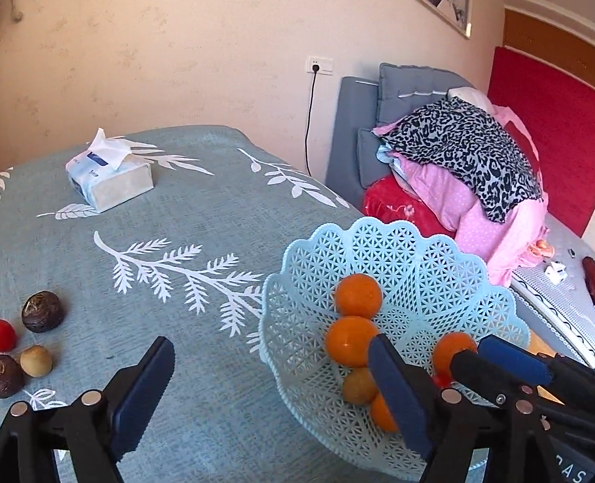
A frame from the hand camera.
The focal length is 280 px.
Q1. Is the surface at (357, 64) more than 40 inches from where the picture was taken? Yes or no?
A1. Yes.

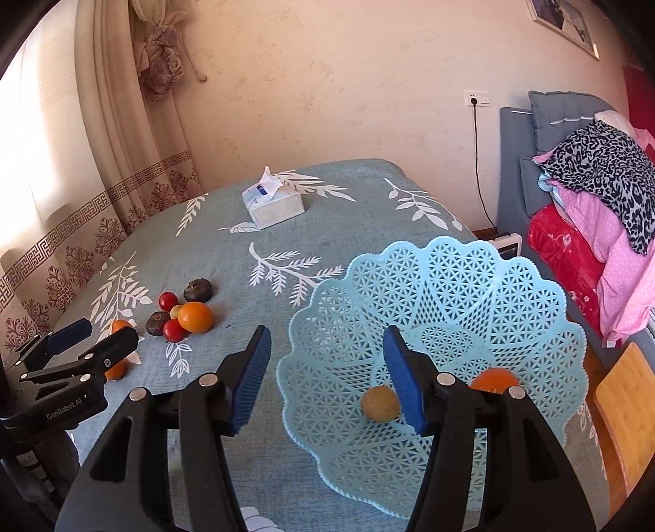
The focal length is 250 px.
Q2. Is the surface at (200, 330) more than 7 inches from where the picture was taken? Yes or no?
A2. Yes.

